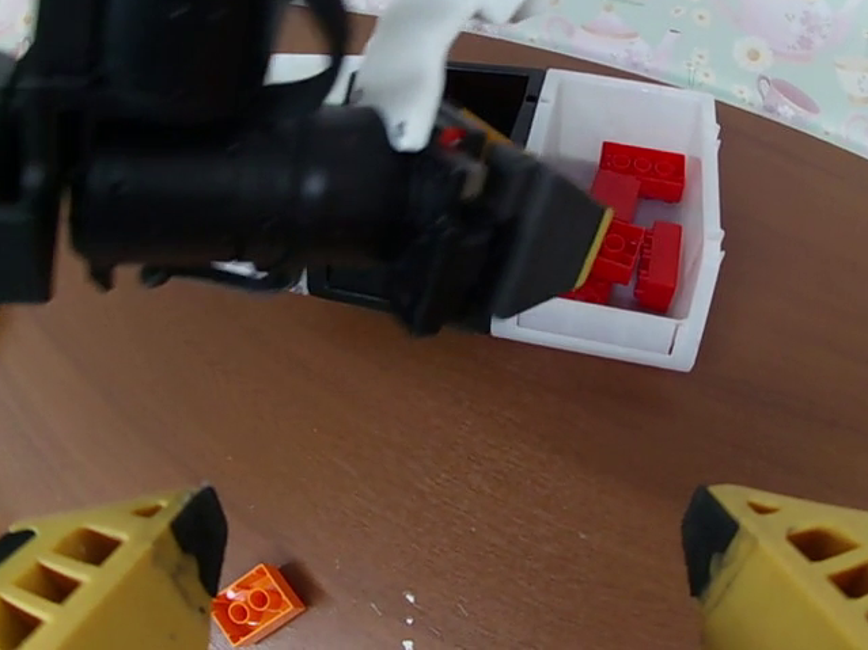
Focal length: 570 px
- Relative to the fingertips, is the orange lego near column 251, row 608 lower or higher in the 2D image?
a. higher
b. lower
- b.
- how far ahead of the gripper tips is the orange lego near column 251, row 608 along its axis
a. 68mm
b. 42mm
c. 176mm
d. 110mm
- a.
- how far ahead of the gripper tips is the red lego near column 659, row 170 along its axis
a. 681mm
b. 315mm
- b.
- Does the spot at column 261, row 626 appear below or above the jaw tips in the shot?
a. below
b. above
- a.
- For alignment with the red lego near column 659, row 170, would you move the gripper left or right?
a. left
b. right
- b.
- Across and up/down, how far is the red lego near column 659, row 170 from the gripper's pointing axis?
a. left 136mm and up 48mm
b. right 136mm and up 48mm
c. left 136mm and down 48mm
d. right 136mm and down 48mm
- d.
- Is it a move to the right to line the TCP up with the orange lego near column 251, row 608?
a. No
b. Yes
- a.
